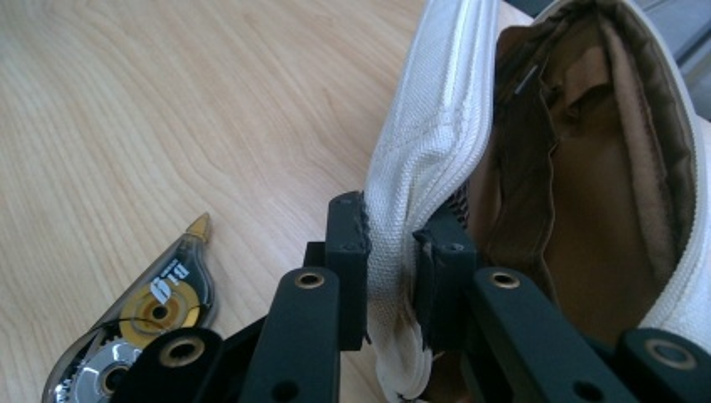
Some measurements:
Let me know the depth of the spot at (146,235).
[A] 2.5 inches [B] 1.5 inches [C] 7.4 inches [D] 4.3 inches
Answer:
C
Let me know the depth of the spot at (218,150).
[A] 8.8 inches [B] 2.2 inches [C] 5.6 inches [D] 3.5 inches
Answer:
A
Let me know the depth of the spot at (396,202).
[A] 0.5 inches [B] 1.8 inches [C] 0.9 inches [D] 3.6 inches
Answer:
D
